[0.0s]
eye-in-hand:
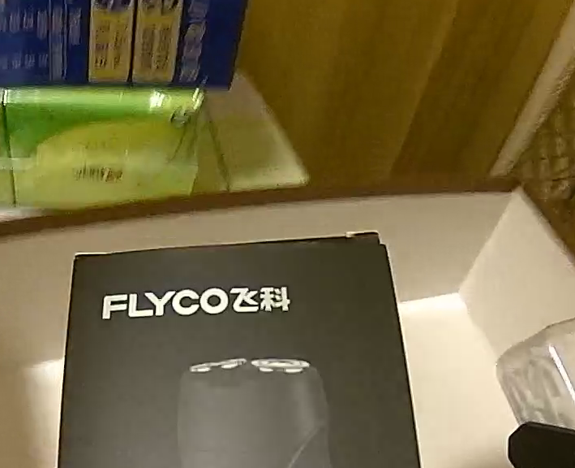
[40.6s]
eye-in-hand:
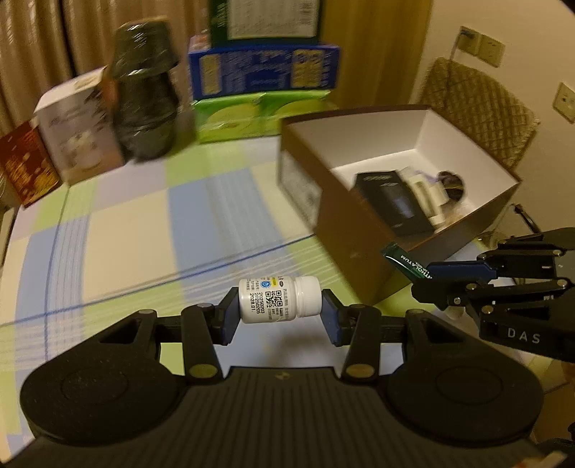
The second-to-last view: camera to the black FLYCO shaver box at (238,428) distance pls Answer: 116 mm.
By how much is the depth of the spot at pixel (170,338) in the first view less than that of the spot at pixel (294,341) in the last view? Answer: 143 mm.
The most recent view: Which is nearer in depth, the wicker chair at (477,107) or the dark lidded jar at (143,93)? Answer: The dark lidded jar.
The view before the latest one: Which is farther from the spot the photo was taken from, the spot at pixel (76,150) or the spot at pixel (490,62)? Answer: The spot at pixel (490,62).
